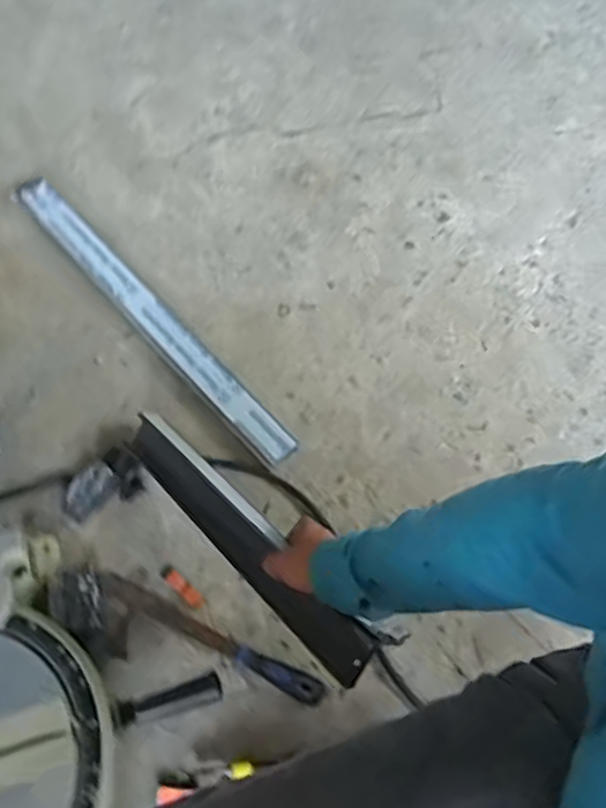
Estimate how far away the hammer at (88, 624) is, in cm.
77.4
